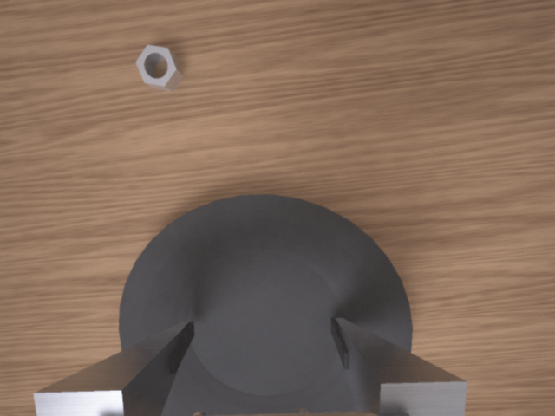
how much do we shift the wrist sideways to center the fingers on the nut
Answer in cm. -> 6.1cm to the left
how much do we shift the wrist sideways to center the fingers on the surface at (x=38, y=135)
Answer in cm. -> 13.6cm to the left
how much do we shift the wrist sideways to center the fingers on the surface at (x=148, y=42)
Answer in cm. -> 6.4cm to the left
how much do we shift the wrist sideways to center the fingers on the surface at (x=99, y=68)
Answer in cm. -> 9.4cm to the left
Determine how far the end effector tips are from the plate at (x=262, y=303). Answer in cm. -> About 1.3cm
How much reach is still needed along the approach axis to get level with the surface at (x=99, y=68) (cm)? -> About 0.8cm
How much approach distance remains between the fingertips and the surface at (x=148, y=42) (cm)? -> About 0.6cm
